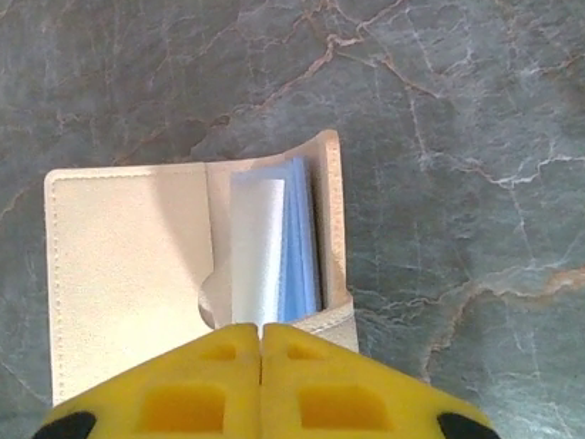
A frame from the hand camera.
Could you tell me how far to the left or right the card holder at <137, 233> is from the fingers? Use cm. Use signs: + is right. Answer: -4.7
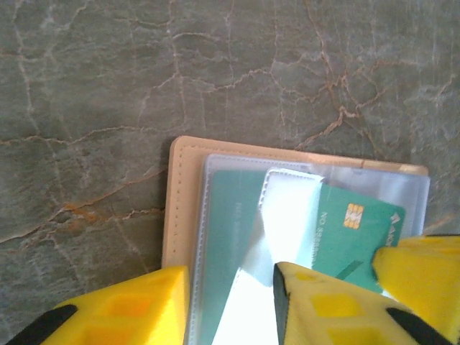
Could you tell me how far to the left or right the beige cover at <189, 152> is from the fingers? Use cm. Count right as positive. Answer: -1.5
